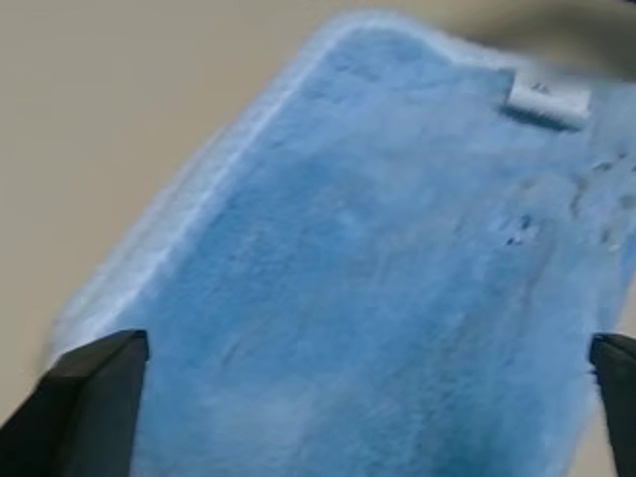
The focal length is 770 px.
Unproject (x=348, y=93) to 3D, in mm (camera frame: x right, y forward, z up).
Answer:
(9, 241, 45)

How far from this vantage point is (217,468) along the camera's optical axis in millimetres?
161

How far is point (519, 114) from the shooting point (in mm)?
241

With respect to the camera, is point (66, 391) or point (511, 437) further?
point (511, 437)

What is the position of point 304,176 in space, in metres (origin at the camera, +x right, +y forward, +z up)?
(-0.004, 0.219, 0.017)

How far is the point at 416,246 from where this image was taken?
0.21 metres

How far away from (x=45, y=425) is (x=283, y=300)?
10.8 centimetres

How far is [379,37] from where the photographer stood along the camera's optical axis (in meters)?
0.26

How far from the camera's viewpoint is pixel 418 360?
18.5 centimetres

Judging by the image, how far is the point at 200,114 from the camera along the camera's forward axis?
243 mm

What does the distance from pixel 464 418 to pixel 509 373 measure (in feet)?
0.06

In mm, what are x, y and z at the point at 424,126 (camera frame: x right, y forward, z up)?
(32, 238, 34)

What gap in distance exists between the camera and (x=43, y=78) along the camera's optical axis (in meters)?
0.25

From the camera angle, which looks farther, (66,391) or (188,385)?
(188,385)

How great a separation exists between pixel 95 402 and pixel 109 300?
0.305 feet

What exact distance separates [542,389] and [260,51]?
0.15 metres

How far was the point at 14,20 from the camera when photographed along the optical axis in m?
0.26

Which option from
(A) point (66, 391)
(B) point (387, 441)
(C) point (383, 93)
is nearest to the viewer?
(A) point (66, 391)

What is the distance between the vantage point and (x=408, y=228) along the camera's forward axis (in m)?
0.21

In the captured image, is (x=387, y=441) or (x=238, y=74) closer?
(x=387, y=441)

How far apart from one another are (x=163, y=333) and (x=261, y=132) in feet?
0.24

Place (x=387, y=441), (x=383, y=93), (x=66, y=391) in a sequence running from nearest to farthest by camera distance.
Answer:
(x=66, y=391) → (x=387, y=441) → (x=383, y=93)

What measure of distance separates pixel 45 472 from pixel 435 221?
151mm
